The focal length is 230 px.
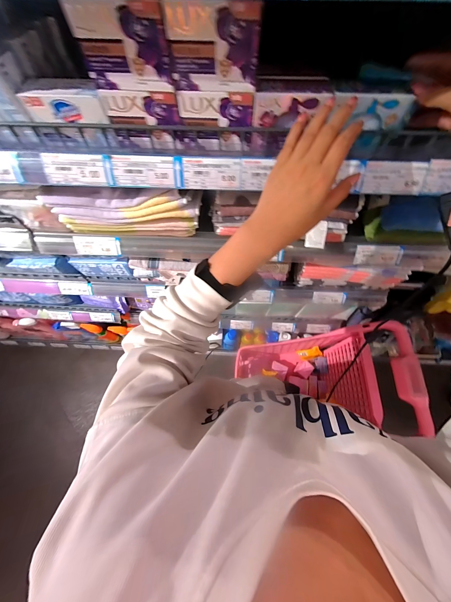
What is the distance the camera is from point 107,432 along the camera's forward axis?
0.194m

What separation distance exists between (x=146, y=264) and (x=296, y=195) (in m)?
0.418

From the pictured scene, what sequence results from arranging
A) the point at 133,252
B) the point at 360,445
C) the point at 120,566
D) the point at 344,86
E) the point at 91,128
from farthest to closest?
the point at 133,252 → the point at 91,128 → the point at 344,86 → the point at 360,445 → the point at 120,566

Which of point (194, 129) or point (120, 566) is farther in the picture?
point (194, 129)

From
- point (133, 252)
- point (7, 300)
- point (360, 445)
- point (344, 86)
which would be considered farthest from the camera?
point (7, 300)

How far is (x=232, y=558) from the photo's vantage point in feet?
0.435

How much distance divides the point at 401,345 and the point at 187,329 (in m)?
0.750

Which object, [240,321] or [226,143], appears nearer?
[226,143]

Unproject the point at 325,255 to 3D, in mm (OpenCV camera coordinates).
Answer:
(239, -109, 544)

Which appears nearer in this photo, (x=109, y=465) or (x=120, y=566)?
(x=120, y=566)

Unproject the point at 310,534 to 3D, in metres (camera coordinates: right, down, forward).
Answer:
(0.055, 0.151, 0.148)

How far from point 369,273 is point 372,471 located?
49.8 centimetres

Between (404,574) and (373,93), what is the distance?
421 millimetres

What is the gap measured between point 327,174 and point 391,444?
0.271m

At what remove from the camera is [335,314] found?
0.906 m

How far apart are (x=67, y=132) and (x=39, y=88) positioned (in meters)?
0.047

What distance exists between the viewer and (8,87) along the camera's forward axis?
0.268 metres

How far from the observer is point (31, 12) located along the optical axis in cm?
27.9

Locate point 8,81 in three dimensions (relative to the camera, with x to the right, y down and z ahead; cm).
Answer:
(-25.3, -25.6, 26.7)

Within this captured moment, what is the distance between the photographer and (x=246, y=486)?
16.6 cm

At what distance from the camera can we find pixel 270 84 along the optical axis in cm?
26.9

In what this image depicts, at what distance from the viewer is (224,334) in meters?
1.117

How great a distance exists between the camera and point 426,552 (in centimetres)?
13.7
